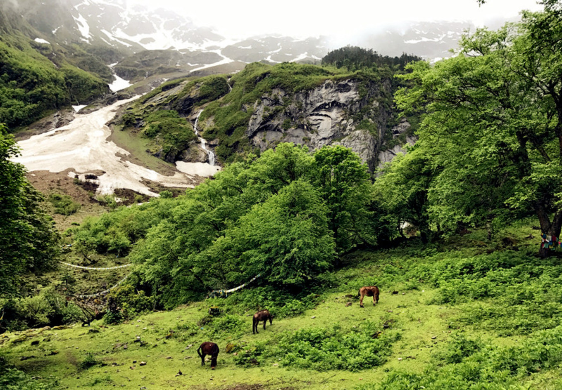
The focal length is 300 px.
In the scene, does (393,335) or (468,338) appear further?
(393,335)

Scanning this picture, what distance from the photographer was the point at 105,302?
33.7 m

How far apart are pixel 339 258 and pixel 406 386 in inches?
902

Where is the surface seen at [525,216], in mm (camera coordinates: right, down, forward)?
(15374, 1378, 19078)

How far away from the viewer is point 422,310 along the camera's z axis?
14.2m

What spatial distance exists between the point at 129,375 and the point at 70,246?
3923 cm

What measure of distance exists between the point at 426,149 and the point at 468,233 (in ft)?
30.4

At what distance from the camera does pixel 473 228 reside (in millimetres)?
30453

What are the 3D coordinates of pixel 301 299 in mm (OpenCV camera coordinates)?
(1363, 6802, 19812)

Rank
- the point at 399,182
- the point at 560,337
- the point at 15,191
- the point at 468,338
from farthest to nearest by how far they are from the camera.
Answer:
the point at 399,182, the point at 15,191, the point at 468,338, the point at 560,337

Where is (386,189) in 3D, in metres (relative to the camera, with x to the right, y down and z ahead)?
(11.01, -0.56, 31.50)

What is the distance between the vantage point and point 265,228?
901 inches

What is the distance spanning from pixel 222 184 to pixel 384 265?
18831 millimetres

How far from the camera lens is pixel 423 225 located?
29844 mm

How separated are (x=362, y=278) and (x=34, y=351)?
20.6 metres

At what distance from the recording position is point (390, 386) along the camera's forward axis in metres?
7.73

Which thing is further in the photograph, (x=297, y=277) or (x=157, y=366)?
(x=297, y=277)

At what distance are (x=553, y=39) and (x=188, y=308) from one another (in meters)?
26.8

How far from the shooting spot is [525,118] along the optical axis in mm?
17219

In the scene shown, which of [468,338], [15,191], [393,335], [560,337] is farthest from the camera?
[15,191]

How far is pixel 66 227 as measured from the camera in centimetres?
6462

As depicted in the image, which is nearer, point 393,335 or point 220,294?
point 393,335

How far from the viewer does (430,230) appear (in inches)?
1194
